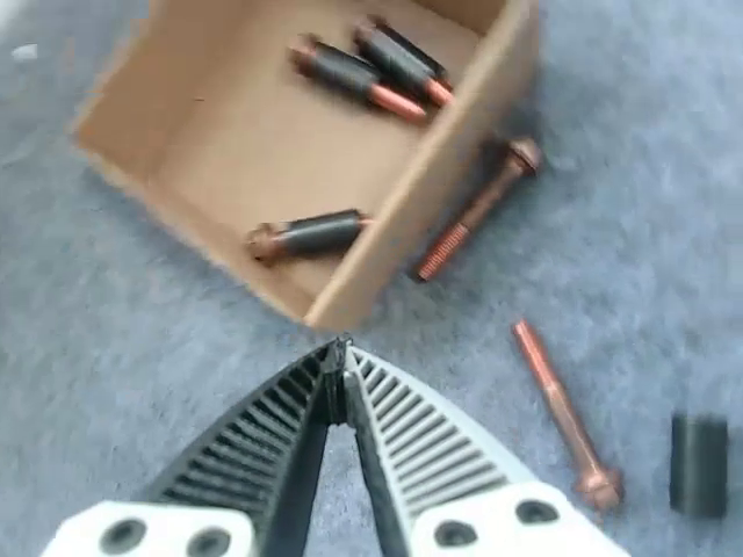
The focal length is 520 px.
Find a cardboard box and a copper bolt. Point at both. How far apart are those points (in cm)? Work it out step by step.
Cardboard box: at (202, 122), depth ≈ 28.1 cm
Copper bolt: at (525, 153), depth ≈ 21.9 cm
Difference in the image plane ≈ 15.8 cm
Depth difference = 28.1 - 21.9 = 6.2 cm
Total distance = √(difference in the image plane² + depth difference²) = √(15.8² + 6.2²) = 17.0 cm
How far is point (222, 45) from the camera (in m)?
0.270
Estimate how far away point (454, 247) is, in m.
0.230
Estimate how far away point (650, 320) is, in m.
0.210
